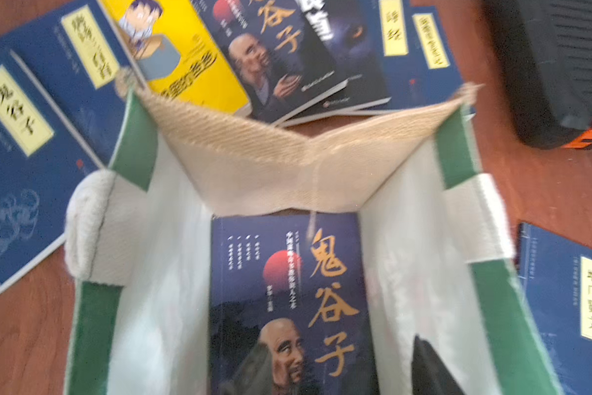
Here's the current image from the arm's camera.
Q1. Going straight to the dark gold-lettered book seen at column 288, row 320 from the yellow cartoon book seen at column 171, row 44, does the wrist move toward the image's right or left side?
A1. right

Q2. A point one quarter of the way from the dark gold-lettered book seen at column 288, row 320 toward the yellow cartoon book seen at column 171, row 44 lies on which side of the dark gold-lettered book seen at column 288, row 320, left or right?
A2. left

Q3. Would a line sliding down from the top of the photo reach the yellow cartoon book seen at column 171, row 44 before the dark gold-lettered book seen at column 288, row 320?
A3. yes

